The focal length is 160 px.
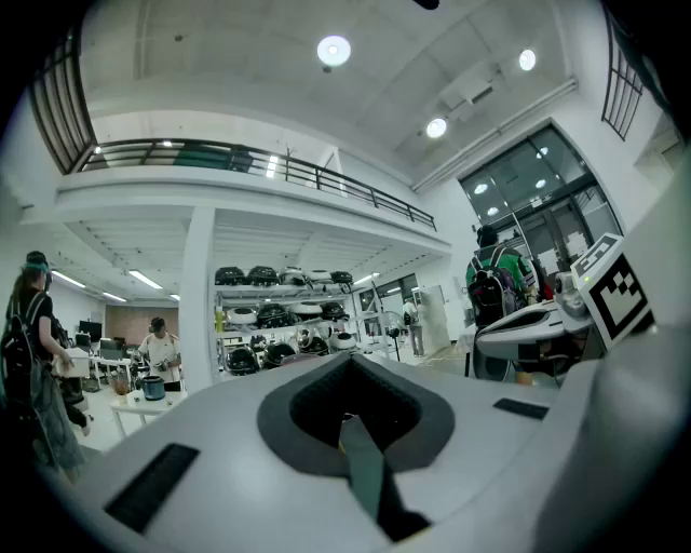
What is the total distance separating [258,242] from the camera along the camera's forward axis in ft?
8.436

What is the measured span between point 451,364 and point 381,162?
4880 mm

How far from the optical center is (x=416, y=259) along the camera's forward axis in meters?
5.097

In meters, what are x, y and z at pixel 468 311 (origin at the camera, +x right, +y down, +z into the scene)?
(3.038, 0.968, 3.533)

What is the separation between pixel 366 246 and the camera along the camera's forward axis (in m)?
3.645

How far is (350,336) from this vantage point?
192.8cm

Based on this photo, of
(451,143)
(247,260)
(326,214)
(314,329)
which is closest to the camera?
(314,329)

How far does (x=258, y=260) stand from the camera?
10.412 ft

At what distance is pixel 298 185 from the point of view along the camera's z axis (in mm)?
1830

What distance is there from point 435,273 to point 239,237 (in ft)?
16.211

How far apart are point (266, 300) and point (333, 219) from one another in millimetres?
1396

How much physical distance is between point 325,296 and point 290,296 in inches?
22.87

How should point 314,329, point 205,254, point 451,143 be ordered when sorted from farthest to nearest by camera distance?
point 451,143 > point 314,329 > point 205,254

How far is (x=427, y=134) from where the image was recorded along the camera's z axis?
11.424ft

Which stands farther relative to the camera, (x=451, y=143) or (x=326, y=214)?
(x=451, y=143)

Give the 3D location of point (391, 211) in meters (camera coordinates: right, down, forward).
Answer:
(1.003, -1.438, 3.562)

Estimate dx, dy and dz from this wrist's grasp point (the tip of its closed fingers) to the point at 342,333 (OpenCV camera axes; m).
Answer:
(-0.072, 0.710, 1.898)

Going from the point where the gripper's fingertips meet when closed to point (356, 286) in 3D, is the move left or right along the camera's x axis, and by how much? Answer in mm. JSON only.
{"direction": "right", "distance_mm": 109}

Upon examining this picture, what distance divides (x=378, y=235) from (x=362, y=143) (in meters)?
2.883

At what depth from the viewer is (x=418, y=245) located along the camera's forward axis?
327.4cm

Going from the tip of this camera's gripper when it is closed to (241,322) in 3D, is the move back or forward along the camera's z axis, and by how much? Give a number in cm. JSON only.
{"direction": "forward", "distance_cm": 117.5}

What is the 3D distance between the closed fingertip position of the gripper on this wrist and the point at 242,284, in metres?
1.659

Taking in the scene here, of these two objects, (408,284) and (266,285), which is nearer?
(266,285)

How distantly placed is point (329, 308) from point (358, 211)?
1.453 meters

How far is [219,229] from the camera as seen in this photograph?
1.977m

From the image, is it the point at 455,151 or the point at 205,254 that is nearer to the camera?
the point at 205,254

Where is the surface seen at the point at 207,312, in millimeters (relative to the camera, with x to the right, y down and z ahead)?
(-1198, 337, 1127)
